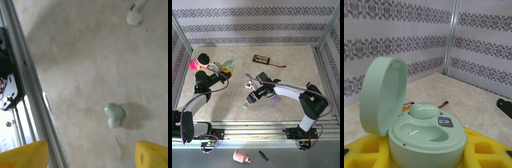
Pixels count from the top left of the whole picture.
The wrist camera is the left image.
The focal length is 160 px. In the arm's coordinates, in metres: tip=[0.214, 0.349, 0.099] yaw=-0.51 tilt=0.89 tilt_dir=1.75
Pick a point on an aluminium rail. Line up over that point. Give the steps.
Aluminium rail: at (28, 90)
Going straight down, the gripper lands at: (144, 136)
Error right in the image ≈ -0.212 m
Error up in the image ≈ 0.070 m
Image right, in the arm's axes = (cos(yaw), sin(yaw)) = (cos(-0.51), sin(-0.51)) = (0.873, -0.488)
Image up, in the arm's axes = (-sin(yaw), cos(yaw)) = (0.488, 0.873)
Move = error right · image right + error up · image up = -0.212 · (0.873, -0.488) + 0.070 · (0.488, 0.873) = (-0.151, 0.165) m
New position = tip + move = (0.214, 0.349) + (-0.151, 0.165) = (0.063, 0.514) m
Distance to move = √((-0.151)² + 0.165²) = 0.224 m
Lined up before the move (within 0.02 m)? 0.224 ≥ 0.02, so no
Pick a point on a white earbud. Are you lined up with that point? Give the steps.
White earbud: at (135, 14)
Going straight down, the gripper lands at: (144, 136)
Error right in the image ≈ 0.004 m
Error up in the image ≈ 0.126 m
Image right, in the arm's axes = (cos(yaw), sin(yaw)) = (cos(-0.51), sin(-0.51)) = (0.873, -0.488)
Image up, in the arm's axes = (-sin(yaw), cos(yaw)) = (0.488, 0.873)
Move = error right · image right + error up · image up = 0.004 · (0.873, -0.488) + 0.126 · (0.488, 0.873) = (0.065, 0.108) m
New position = tip + move = (0.214, 0.349) + (0.065, 0.108) = (0.279, 0.457) m
Distance to move = √(0.065² + 0.108²) = 0.126 m
Lined up (within 0.02 m)? 0.126 ≥ 0.02, so no
